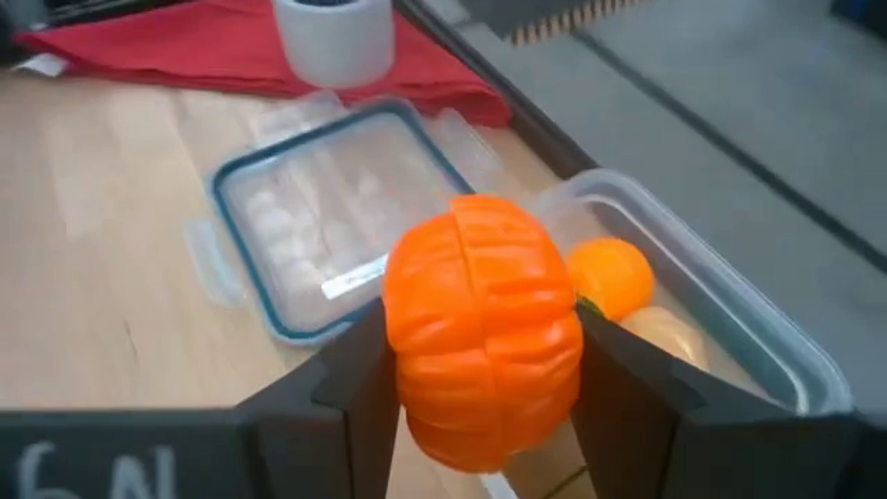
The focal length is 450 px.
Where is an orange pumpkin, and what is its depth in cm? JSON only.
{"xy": [484, 330], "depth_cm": 7.9}
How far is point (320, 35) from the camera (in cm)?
36.0
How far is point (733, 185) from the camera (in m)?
1.486
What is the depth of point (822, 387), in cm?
20.8
